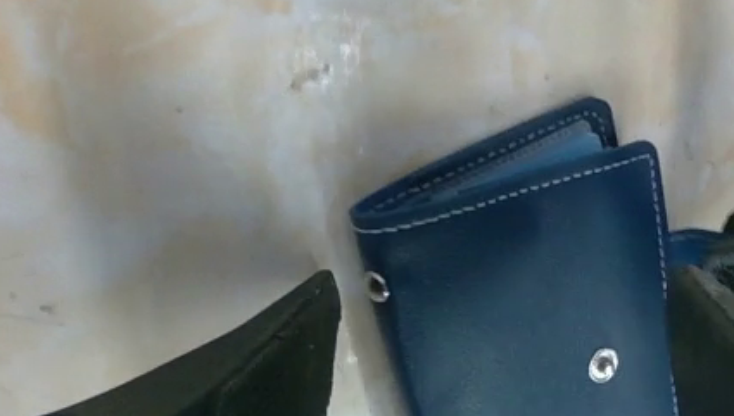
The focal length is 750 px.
### I need to know which is nearer the camera, pixel 665,264 or pixel 291,76.
pixel 291,76

### Need depth of pixel 152,7 from the camera.
137 millimetres

### Depth estimate for pixel 562,35, please.
175 millimetres

### the depth at pixel 541,252?
166 millimetres

